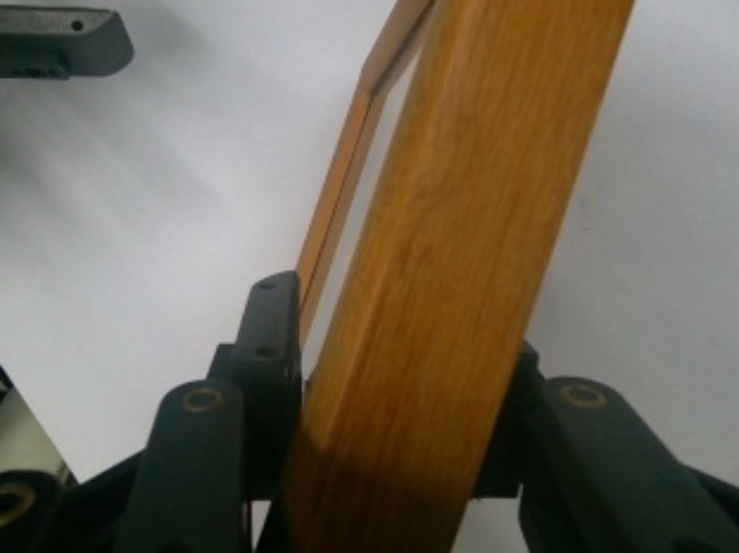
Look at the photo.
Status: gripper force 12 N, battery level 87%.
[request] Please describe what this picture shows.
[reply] The picture shows a brown wooden frame-like object between the dark jaws of a gripper, above a white surface, with part of another dark object at the upper left.
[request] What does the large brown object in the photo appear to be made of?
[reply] It appears to be made of wood.
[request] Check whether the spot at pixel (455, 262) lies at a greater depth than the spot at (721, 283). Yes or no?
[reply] No
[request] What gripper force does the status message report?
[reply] 12 N
